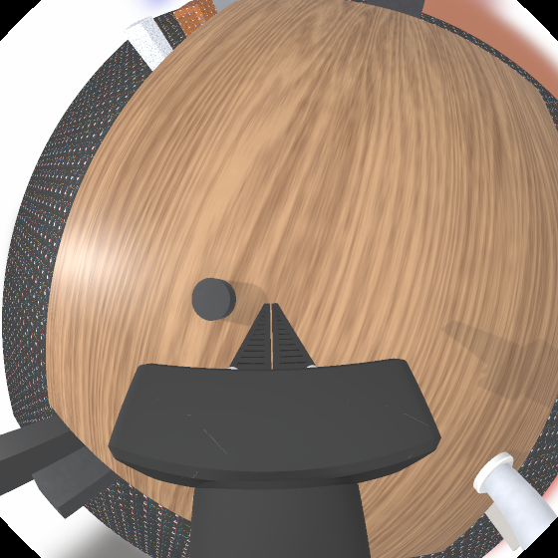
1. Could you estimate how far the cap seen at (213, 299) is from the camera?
24.3 cm.
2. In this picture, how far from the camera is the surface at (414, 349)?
22.7 cm.
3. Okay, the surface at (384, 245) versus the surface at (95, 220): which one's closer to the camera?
The surface at (384, 245).
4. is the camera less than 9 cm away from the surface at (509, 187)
No.
